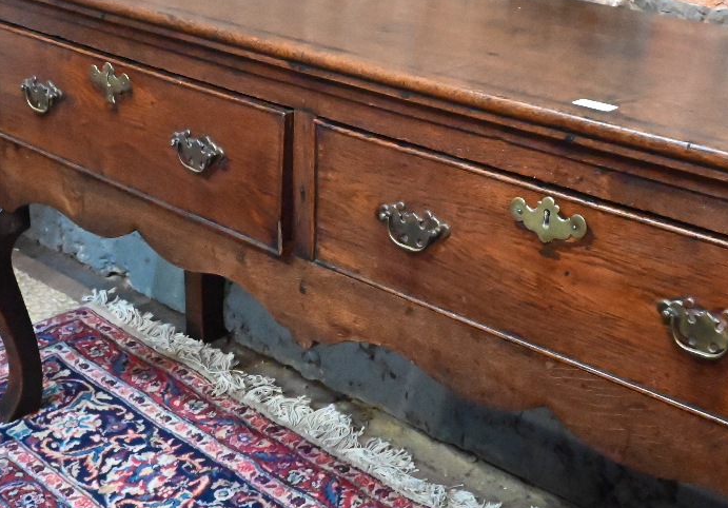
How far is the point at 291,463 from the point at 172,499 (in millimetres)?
229

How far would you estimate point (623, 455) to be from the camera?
1071 mm

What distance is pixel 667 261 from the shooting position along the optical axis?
37.8 inches

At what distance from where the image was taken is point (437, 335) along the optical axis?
1.18 metres

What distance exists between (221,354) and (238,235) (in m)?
0.95

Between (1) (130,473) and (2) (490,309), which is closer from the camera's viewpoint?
(2) (490,309)

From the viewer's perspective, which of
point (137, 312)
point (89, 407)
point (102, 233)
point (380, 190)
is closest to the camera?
point (380, 190)

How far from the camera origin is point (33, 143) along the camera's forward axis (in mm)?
1602

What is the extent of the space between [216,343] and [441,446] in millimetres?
616

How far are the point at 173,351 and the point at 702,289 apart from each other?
1504 millimetres

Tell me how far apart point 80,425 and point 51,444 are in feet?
0.24

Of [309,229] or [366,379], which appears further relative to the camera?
[366,379]

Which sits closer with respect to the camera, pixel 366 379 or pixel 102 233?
pixel 102 233

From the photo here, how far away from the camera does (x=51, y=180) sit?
1.62 meters

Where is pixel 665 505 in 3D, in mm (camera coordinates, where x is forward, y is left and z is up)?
(1707, -517, -431)

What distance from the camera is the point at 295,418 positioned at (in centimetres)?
201

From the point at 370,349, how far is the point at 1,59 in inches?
35.1

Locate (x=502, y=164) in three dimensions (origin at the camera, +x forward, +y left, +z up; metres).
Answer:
(1.05, -0.14, 0.09)

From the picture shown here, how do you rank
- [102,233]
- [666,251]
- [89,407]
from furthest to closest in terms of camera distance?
[89,407], [102,233], [666,251]

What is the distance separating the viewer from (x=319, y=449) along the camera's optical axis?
192 cm

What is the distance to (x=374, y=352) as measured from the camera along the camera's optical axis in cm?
205

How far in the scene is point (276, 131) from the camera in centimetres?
123

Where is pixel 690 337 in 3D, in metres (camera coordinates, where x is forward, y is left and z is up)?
(0.96, -0.31, -0.08)
